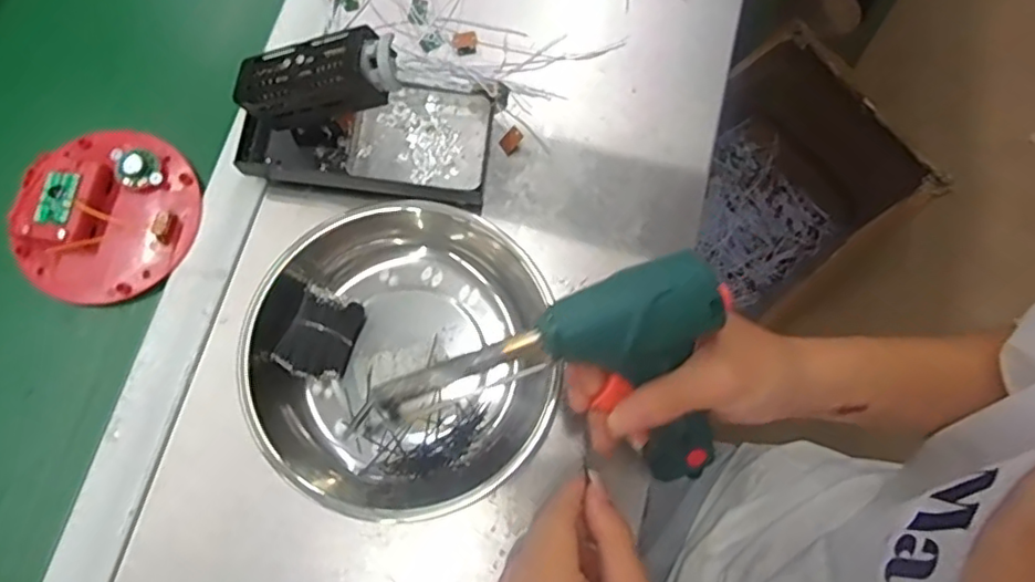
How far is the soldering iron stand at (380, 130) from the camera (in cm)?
42.4
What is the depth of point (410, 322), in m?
0.39
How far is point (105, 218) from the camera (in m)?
0.43
